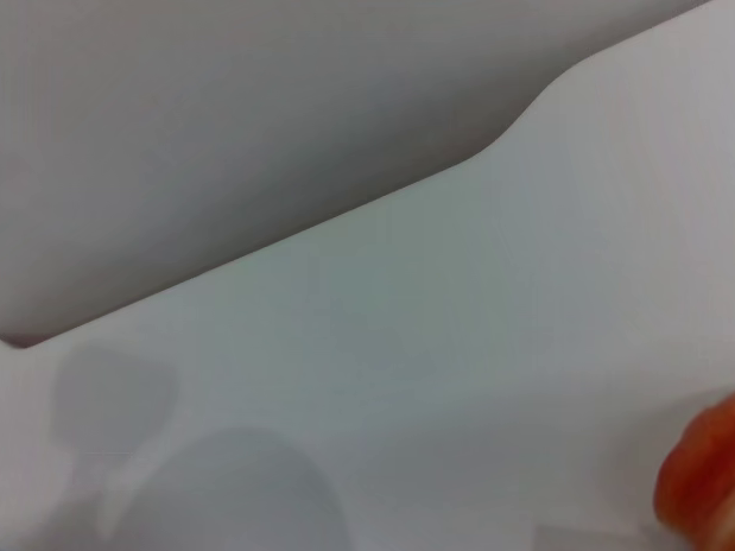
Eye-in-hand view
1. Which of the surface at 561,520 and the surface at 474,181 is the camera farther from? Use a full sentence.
Out of the surface at 561,520 and the surface at 474,181, the one further from the camera is the surface at 474,181.
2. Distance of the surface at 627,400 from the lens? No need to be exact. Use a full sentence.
The z-distance from the camera to the surface at 627,400 is 233 mm.
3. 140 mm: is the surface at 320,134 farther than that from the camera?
Yes
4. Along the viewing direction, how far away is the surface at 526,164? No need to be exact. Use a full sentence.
From where the picture was taken, the surface at 526,164 is about 294 mm away.
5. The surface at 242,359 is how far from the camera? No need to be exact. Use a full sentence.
The surface at 242,359 has a depth from the camera of 338 mm.
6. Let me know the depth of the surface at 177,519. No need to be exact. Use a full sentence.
The distance from the camera to the surface at 177,519 is 319 mm.
